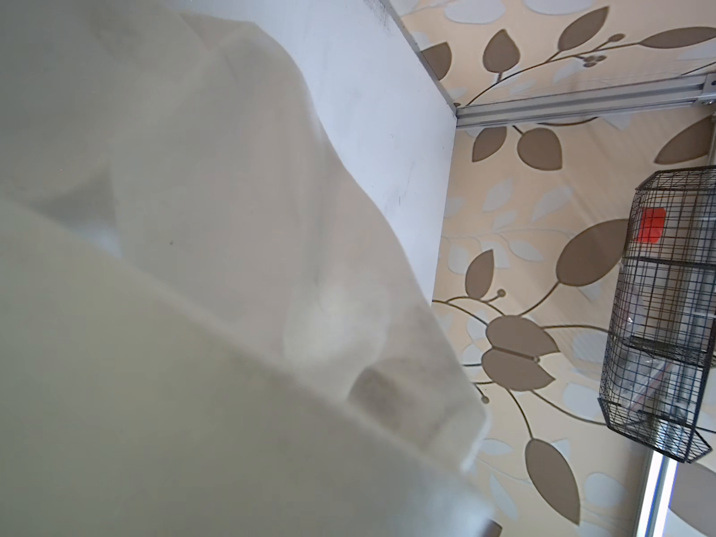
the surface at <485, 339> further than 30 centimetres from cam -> Yep.
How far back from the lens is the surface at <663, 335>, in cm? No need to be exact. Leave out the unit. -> 52
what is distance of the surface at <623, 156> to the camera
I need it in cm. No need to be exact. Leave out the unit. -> 56
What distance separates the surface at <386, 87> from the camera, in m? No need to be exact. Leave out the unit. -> 0.38
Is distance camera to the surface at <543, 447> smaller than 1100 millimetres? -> Yep.
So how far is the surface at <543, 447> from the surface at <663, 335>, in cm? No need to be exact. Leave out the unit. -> 29
